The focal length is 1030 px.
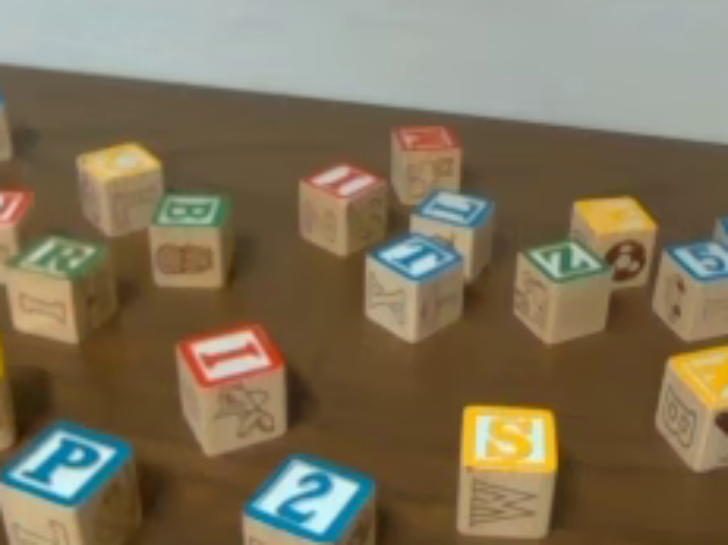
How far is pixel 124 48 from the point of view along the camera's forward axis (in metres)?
0.655

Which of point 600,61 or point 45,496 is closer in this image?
point 45,496

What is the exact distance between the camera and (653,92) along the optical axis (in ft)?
1.932

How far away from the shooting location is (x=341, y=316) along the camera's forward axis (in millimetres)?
435

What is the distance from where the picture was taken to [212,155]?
567 mm

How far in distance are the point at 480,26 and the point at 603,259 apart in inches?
9.02

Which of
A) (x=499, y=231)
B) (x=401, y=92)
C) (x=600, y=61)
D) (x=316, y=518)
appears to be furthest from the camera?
(x=401, y=92)

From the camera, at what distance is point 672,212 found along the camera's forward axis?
20.31 inches

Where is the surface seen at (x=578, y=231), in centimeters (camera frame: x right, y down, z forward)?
(9.5, -1.8, 44.5)

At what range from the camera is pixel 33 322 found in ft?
1.365

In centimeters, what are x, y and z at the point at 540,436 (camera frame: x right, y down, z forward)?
(5.7, 5.2, 32.1)

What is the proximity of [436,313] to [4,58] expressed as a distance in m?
0.395

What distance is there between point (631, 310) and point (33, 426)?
0.244 metres

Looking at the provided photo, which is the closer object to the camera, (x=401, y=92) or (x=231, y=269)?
(x=231, y=269)

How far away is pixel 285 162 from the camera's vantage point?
1.839ft

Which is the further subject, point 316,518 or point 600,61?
point 600,61

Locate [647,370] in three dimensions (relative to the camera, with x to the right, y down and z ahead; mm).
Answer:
(114, 39, 400)

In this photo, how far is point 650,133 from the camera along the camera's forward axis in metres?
0.602

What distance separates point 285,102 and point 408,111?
7.5 centimetres

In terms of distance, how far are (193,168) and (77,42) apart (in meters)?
0.166

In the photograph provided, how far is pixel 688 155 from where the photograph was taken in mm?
577

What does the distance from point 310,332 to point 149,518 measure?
0.114 meters

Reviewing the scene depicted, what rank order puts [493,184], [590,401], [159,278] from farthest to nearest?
[493,184] → [159,278] → [590,401]
